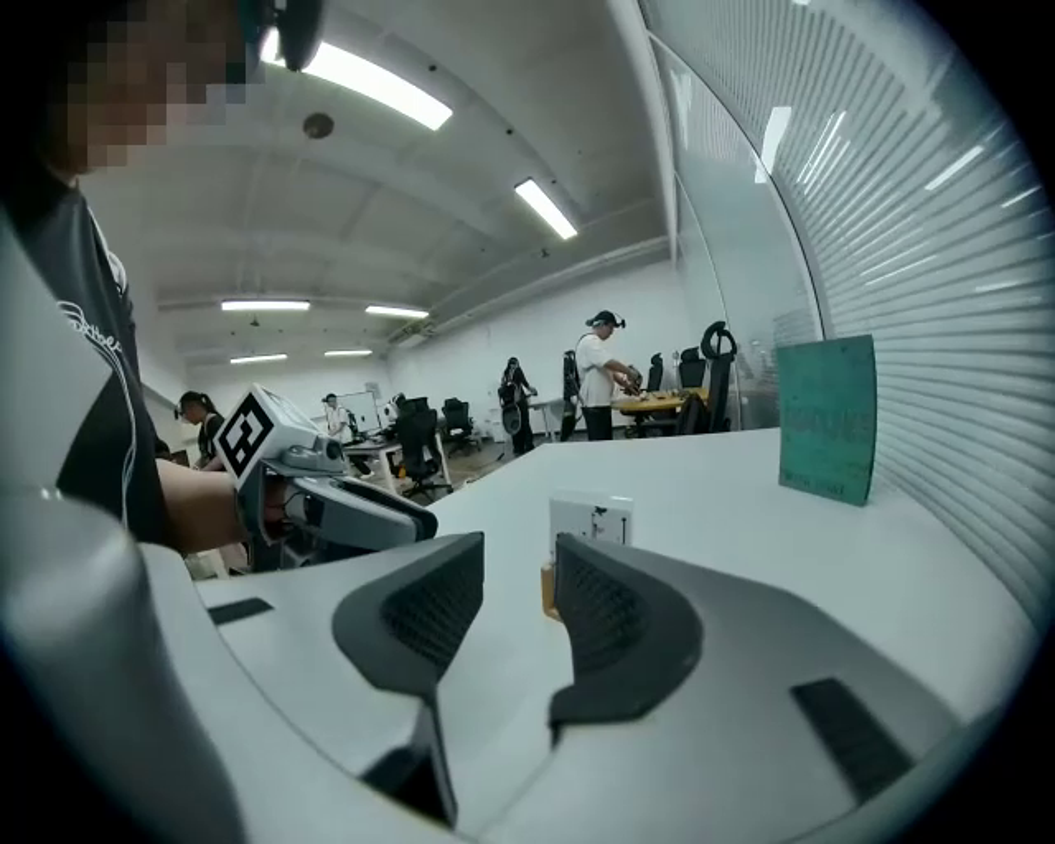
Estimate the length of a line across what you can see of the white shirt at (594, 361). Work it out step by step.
Real span ≈ 66.0 cm
Opposite edges: (594, 335), (594, 406)
Span in pixels = 406 − 335 = 71 px
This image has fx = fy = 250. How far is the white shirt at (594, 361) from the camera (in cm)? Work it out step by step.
Distance from the camera = focal length × real span ÷ span in pixels = 250 × 66.0 ÷ 71 = 232.4 cm
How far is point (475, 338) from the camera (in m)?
5.407
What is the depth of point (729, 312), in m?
1.249
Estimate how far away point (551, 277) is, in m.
3.807
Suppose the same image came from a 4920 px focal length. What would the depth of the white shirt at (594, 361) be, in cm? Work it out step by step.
Distance from the camera = focal length × real span ÷ span in pixels = 4920 × 66.0 ÷ 71 = 4573.5 cm
